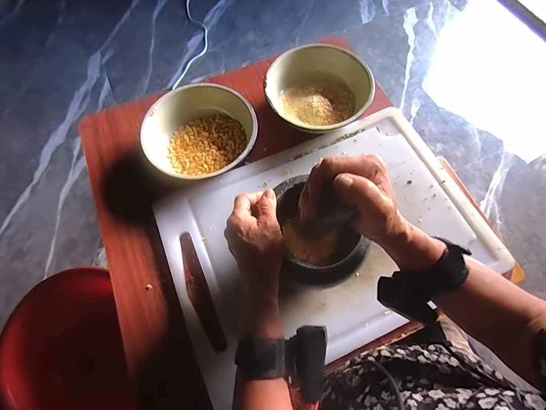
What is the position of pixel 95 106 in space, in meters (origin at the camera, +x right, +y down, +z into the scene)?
(-0.676, -0.374, 1.132)

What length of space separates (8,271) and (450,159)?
1.46 metres

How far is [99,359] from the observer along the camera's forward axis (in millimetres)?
635

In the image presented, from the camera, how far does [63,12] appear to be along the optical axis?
1.31 m

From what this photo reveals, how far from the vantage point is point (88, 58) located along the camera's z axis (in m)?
1.24

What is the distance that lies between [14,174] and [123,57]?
2.033 ft

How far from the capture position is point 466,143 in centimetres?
114.1

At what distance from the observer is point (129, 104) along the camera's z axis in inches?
23.29

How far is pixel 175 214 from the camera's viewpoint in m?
0.49

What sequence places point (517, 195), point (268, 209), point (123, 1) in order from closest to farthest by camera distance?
point (268, 209) < point (517, 195) < point (123, 1)

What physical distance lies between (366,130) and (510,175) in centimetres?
91.3

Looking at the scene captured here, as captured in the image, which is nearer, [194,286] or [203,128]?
[194,286]

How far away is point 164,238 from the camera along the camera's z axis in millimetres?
469

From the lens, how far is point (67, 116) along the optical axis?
1.11m

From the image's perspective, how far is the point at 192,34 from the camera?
1.31 meters

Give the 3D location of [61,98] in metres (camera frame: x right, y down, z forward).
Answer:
(-0.811, -0.406, 1.141)

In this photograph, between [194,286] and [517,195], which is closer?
[194,286]

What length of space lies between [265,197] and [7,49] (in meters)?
1.45

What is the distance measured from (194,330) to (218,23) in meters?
1.38

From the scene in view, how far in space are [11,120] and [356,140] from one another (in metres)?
1.23

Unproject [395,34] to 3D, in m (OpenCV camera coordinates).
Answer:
(0.545, -0.762, 1.335)

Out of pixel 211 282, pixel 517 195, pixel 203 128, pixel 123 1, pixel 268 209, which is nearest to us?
pixel 268 209

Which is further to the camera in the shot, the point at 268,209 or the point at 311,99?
the point at 311,99
